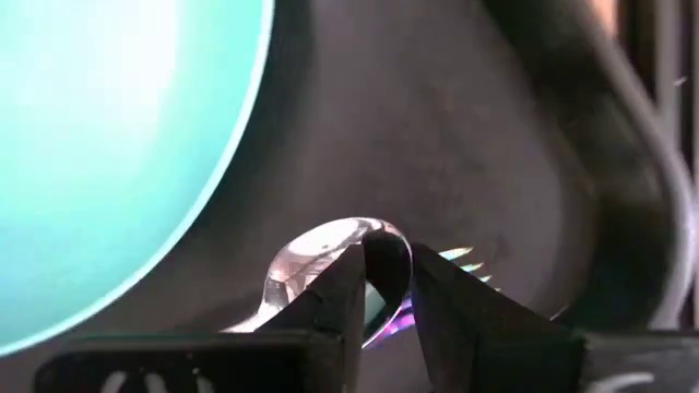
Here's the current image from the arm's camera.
Question: how about the spot at pixel (401, 168), is it farther than 70 millimetres from the camera
True or false?
Answer: true

Question: The spot at pixel (542, 164) to the spot at pixel (592, 60), how far?
Answer: Around 40 millimetres, point to point.

Question: Give me the range from the camera to the spot at pixel (208, 313).
Answer: The depth is 146 millimetres.

Question: Let me know the depth of the spot at pixel (592, 60).
Answer: The depth is 119 millimetres.

Question: What is the distance between the camera and the spot at pixel (439, 145)?
Answer: Looks like 140 millimetres.

Question: Need depth of the spot at pixel (542, 164) from the camera.
Answer: The camera is 140 millimetres from the spot at pixel (542, 164).

Question: Tell me the distance between the spot at pixel (87, 276) and the spot at pixel (439, 145).
Answer: Straight line: 148 millimetres.

